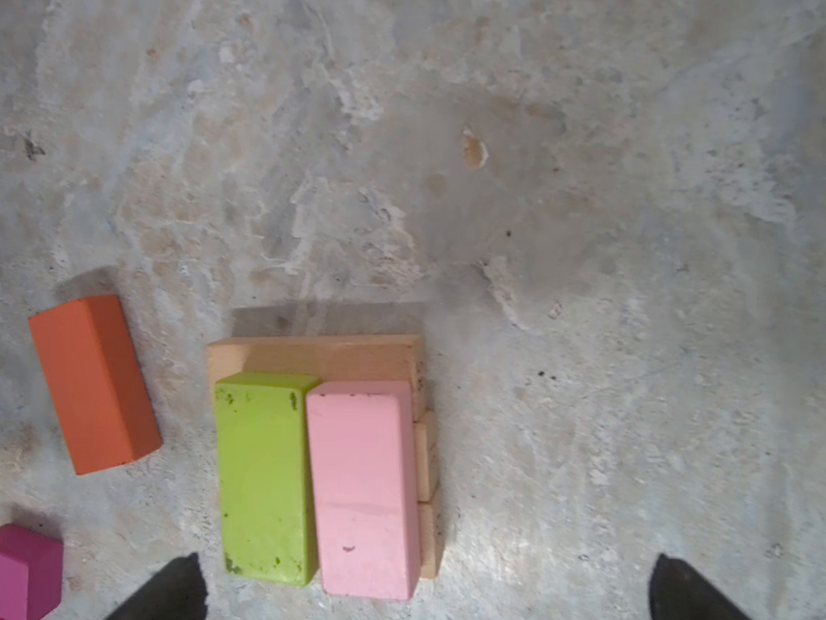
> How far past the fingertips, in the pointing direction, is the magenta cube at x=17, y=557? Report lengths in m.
0.071m.
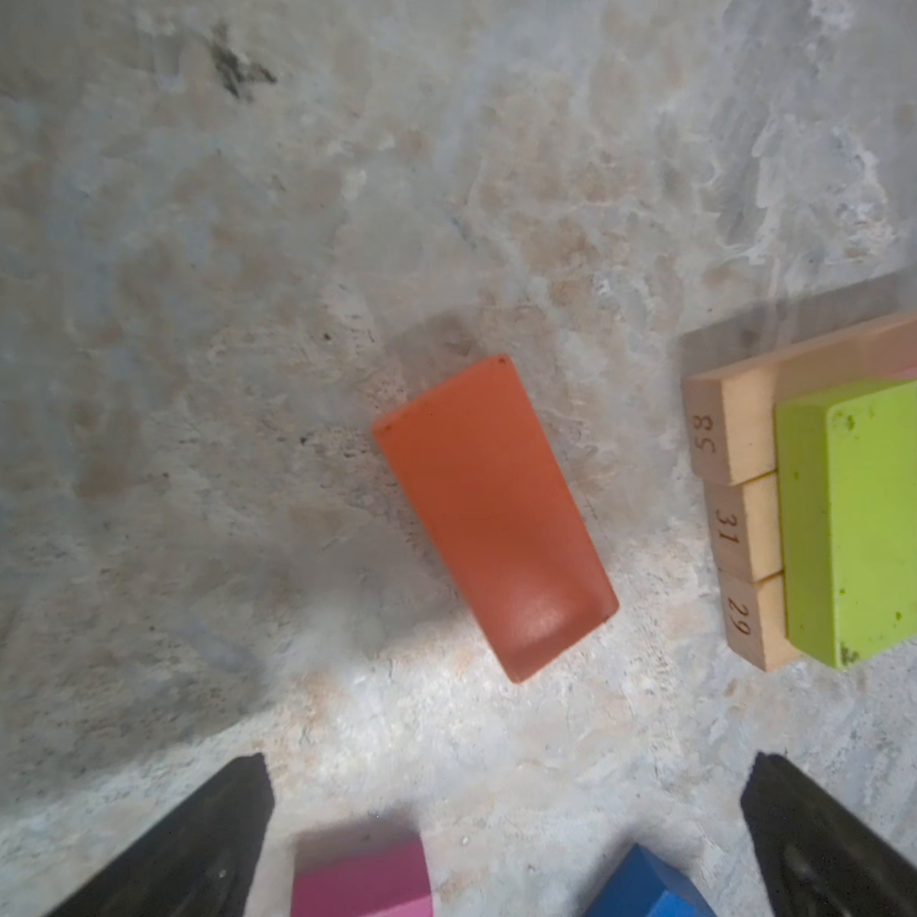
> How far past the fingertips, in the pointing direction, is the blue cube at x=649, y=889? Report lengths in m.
0.017m.
